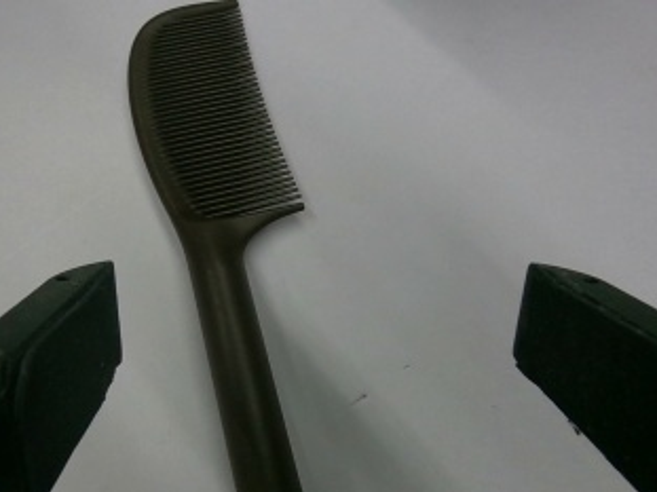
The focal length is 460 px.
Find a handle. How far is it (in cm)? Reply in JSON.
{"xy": [265, 476], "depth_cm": 14.1}
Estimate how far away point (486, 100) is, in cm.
18.0
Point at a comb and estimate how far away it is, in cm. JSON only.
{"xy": [210, 146], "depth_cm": 17.6}
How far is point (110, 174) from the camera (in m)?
0.178
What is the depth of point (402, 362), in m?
0.153
